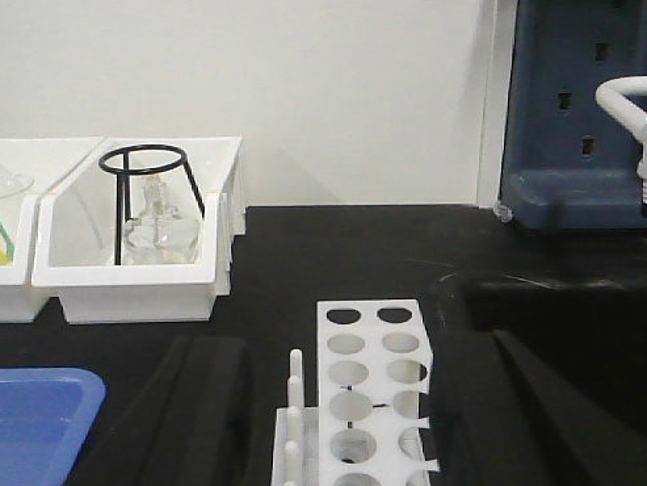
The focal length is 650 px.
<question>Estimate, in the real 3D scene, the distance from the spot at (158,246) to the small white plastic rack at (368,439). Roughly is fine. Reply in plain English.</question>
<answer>Going straight from the spot at (158,246) to the small white plastic rack at (368,439) covers 15 inches.</answer>
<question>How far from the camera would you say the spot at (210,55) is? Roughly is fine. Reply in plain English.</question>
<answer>Relative to the camera, the spot at (210,55) sits at a depth of 30 inches.</answer>
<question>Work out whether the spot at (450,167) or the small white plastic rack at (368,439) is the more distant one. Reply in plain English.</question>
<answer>Between the spot at (450,167) and the small white plastic rack at (368,439), the more distant from the lens is the spot at (450,167).</answer>
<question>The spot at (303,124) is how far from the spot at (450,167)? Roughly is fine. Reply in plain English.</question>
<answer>The distance of the spot at (450,167) from the spot at (303,124) is about 8 inches.</answer>
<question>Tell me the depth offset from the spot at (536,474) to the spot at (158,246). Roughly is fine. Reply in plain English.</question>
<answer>In this image, the spot at (158,246) is behind the spot at (536,474) by roughly 22 inches.</answer>
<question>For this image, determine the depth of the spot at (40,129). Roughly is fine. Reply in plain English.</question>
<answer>In camera coordinates, the spot at (40,129) has a depth of 32 inches.</answer>
